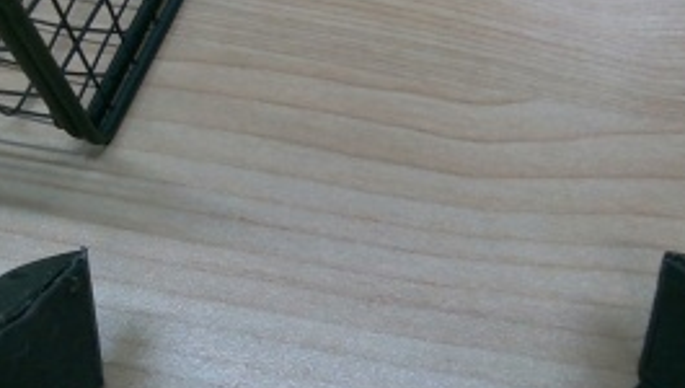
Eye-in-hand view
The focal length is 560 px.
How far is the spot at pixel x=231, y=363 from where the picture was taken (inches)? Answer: 3.7in
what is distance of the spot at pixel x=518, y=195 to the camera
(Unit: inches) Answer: 4.4in
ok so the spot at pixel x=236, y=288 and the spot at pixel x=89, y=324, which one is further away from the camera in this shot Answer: the spot at pixel x=236, y=288
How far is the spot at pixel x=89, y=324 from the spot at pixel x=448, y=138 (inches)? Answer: 3.0in
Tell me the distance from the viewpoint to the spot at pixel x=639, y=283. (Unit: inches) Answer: 4.1in
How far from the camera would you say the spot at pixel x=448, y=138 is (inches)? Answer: 4.7in
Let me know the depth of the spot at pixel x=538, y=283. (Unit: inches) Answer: 4.1in
